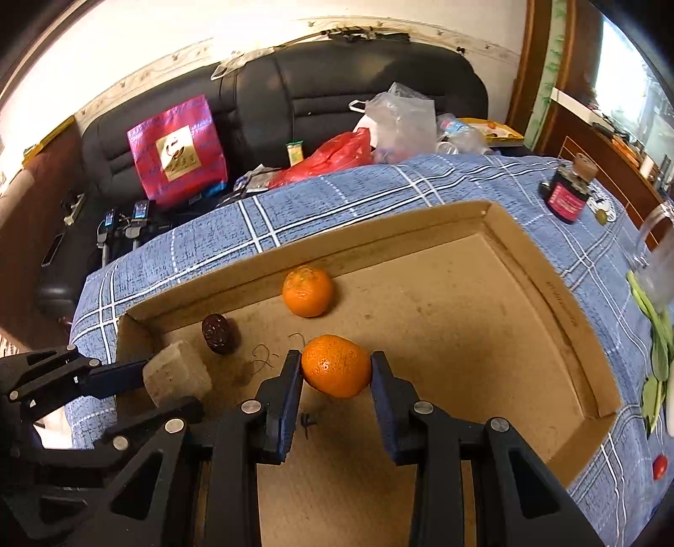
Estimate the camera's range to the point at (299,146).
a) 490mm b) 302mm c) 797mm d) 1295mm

c

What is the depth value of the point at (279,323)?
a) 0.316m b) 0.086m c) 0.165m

c

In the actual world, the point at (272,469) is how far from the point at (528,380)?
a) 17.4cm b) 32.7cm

a

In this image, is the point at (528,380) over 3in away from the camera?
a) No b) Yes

b

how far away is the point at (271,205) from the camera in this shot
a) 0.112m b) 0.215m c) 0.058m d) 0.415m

b

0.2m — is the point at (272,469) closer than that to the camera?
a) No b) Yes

b

